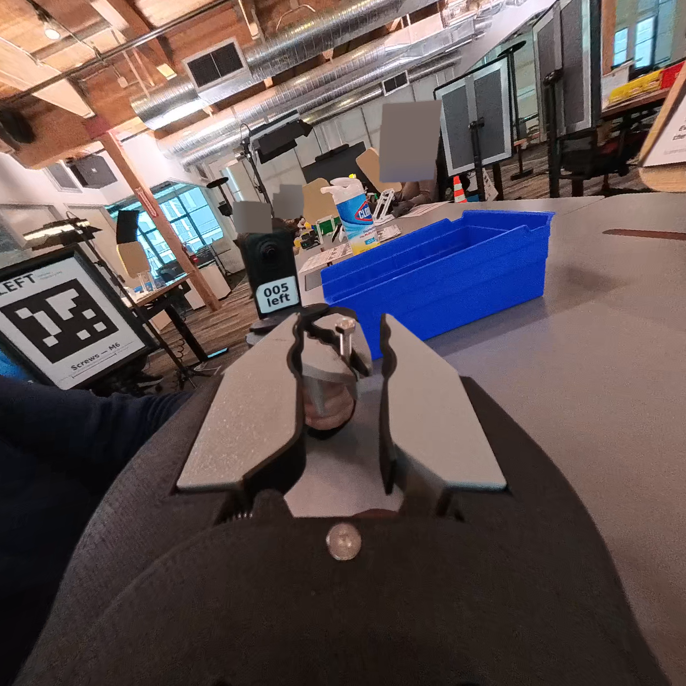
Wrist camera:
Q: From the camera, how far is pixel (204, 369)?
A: Around 287.0cm.
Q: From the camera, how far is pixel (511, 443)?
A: Around 7.2cm.
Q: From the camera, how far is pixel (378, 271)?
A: Around 53.4cm.
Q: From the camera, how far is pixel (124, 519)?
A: Around 5.6cm.
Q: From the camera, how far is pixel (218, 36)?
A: Around 360.9cm.
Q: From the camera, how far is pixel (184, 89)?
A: Around 352.9cm.
